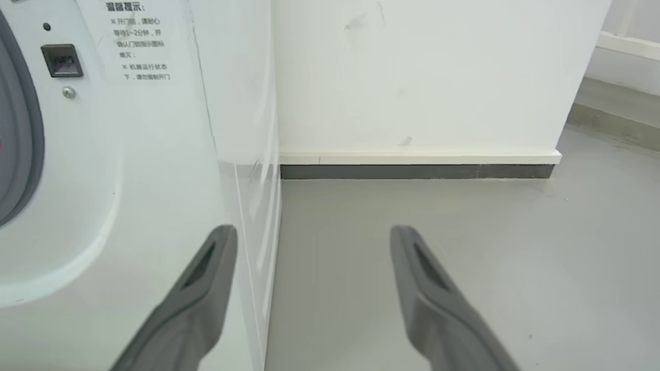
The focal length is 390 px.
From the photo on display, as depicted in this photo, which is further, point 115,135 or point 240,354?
point 240,354

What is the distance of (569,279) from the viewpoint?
0.74 metres

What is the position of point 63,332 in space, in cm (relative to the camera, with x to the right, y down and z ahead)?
(-29.8, 16.4, 40.4)

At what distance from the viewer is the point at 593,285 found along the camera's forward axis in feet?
2.39

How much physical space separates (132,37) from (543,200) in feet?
3.12

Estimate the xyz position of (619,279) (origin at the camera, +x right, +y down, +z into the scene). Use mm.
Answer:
(547, 177, 744)

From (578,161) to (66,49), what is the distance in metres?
1.20

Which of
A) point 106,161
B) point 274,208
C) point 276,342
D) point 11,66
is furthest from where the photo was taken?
point 274,208

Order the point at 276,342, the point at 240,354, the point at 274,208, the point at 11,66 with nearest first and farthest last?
1. the point at 11,66
2. the point at 240,354
3. the point at 276,342
4. the point at 274,208

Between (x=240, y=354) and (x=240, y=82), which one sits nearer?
(x=240, y=82)

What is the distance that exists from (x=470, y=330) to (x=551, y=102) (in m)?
0.97

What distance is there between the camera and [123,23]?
231mm

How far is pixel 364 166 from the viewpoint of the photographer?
0.99 m

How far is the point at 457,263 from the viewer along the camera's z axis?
2.526 ft

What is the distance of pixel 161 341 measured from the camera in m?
0.07

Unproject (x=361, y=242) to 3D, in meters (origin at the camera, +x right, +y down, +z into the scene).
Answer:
(0.065, 0.119, 0.821)

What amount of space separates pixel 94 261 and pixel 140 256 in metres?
0.04

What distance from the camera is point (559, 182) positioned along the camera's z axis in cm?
100.7

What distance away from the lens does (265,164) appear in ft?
1.92

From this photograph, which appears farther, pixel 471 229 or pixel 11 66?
pixel 471 229

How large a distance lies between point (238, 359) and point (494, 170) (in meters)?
0.79

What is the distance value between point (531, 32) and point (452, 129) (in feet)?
0.79

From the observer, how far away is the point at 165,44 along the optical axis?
23.9cm
